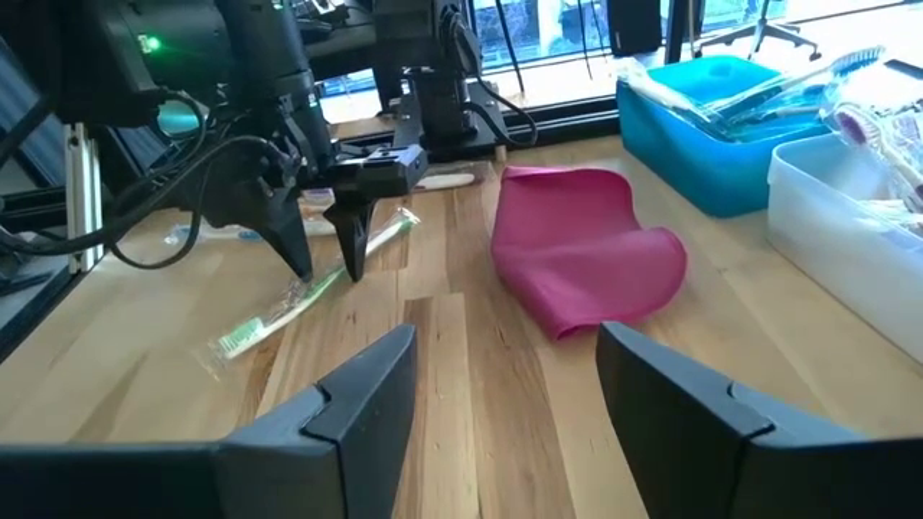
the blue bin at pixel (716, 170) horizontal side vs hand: right
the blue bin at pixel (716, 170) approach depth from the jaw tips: 25.2 centimetres
